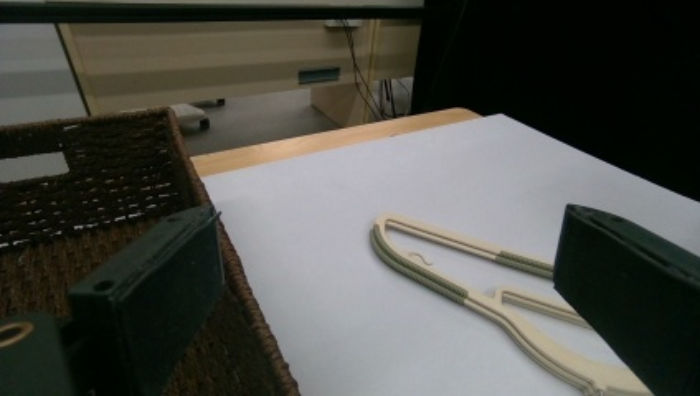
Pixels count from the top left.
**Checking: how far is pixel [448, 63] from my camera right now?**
146.1 centimeters.

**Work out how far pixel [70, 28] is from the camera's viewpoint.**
110.8 centimeters.

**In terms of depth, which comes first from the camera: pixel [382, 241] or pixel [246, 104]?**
Pixel [382, 241].

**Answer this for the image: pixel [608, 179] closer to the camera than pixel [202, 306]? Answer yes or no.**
No.

